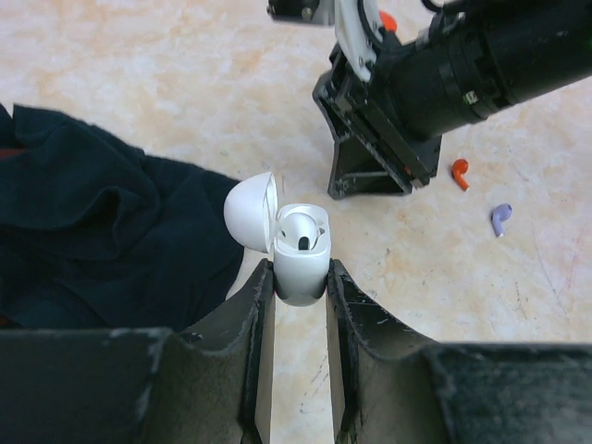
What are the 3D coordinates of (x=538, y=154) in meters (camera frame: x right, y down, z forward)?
(0.270, -0.078, 0.405)

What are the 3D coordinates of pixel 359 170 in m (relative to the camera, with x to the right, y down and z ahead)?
(0.045, -0.039, 0.275)

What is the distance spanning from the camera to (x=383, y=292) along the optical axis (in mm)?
280

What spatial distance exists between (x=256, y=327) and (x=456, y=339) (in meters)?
0.231

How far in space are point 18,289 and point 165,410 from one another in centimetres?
21.8

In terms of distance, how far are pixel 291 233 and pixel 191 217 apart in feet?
0.440

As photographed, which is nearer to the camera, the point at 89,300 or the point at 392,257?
the point at 89,300

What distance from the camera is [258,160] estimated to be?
328 millimetres

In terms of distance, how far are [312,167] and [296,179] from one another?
0.022m

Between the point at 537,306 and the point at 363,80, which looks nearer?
the point at 363,80

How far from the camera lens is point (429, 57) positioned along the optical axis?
0.193m

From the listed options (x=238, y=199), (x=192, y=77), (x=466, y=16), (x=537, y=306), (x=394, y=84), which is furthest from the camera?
(x=192, y=77)

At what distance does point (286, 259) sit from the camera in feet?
0.397

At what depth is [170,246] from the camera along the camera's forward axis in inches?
8.64

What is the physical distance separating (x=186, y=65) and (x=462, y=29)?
29.0 cm

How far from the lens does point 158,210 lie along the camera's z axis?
0.241 meters

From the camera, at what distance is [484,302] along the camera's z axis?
292 mm

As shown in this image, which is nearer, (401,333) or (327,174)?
(401,333)

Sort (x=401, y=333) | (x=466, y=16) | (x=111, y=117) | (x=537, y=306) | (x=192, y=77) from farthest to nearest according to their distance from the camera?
(x=192, y=77), (x=111, y=117), (x=537, y=306), (x=466, y=16), (x=401, y=333)

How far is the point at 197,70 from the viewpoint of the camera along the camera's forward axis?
377 mm

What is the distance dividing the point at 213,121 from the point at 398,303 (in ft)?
0.765

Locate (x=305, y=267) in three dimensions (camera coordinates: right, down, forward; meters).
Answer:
(0.002, 0.015, 0.121)

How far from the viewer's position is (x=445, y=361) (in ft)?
0.118
